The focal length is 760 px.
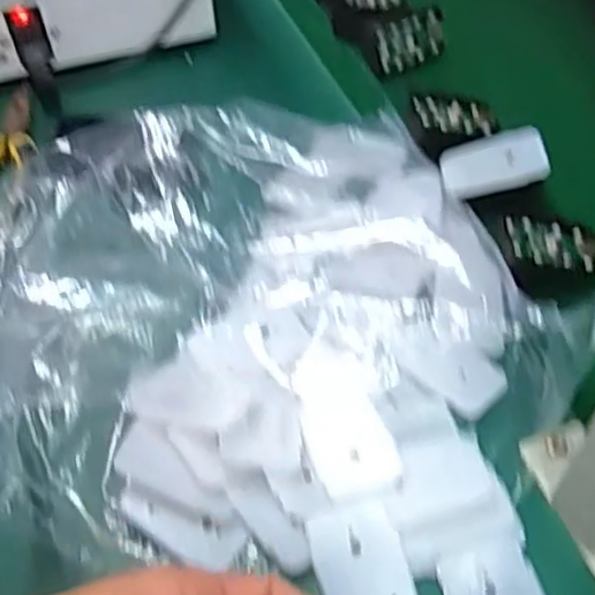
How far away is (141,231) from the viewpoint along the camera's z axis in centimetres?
49.2

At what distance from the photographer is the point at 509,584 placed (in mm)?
368

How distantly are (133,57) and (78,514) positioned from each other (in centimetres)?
40.9

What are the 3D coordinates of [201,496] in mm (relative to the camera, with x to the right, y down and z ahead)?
(-51, 105, 391)

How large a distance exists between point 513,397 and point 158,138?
0.925 feet

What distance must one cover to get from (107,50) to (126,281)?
0.966 feet

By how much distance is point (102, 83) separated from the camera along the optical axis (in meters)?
0.643

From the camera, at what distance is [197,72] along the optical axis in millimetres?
678

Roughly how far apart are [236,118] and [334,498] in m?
0.268

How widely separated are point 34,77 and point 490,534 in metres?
0.496

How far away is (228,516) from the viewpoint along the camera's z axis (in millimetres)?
387

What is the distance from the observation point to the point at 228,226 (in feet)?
1.617

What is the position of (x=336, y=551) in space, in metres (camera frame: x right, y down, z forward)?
(0.019, 0.128, 0.371)

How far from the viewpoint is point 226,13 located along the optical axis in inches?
26.60

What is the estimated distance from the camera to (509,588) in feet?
1.202

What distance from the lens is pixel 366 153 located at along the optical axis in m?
0.554

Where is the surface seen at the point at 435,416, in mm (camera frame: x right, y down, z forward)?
(76, 68, 421)
